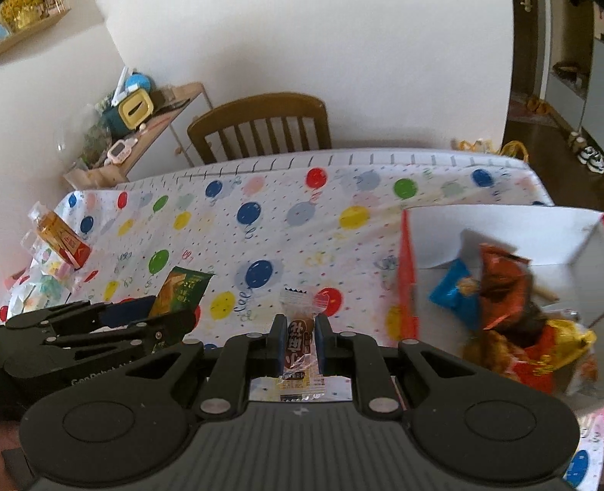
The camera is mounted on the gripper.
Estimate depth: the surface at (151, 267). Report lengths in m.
0.442
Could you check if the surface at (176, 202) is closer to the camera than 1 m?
yep
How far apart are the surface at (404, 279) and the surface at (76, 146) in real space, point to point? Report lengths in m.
1.034
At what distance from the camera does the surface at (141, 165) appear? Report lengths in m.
0.744
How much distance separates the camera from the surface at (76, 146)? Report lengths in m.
0.703
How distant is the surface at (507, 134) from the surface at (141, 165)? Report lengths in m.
2.220
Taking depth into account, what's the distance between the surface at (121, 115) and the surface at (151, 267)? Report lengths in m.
0.739
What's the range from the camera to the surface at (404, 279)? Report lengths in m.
0.265
